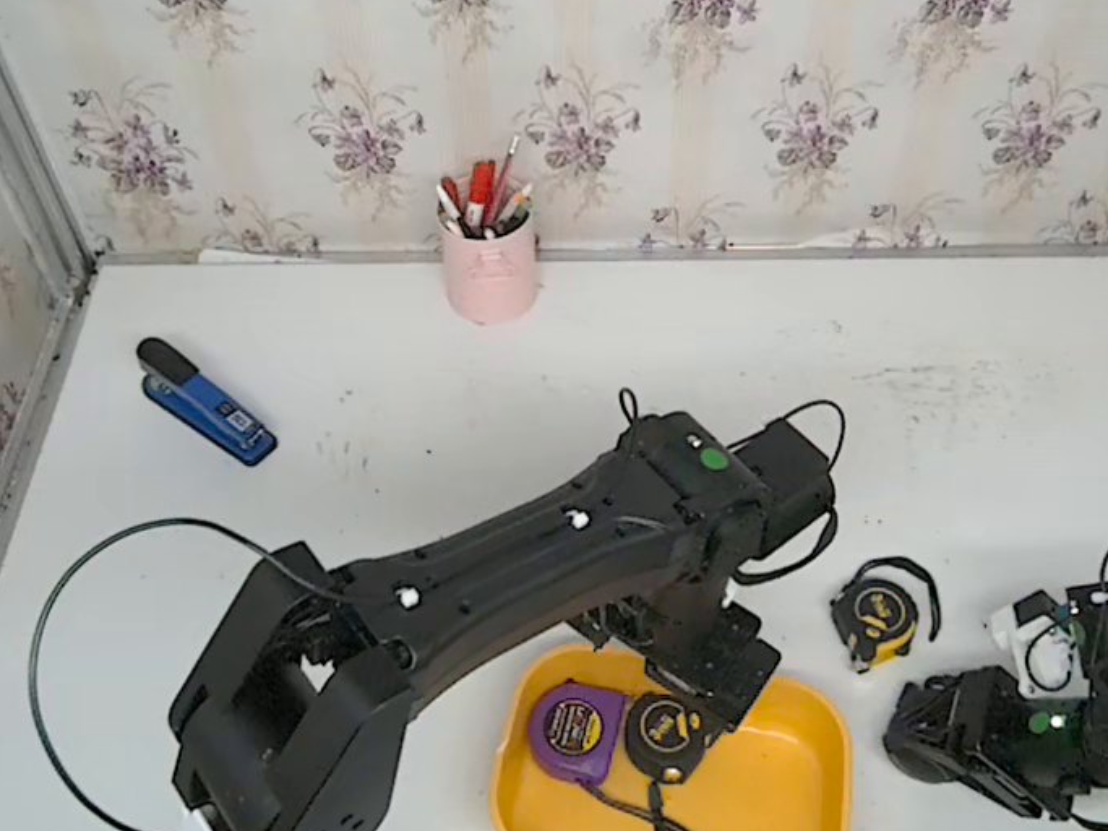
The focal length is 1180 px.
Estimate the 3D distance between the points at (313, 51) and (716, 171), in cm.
40.5
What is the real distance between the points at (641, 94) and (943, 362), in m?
0.388
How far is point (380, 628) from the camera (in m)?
0.499
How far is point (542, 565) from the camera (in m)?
0.551
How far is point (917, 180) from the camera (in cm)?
122.0
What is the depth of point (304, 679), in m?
0.544
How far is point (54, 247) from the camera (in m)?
1.216
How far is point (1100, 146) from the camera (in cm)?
118.8
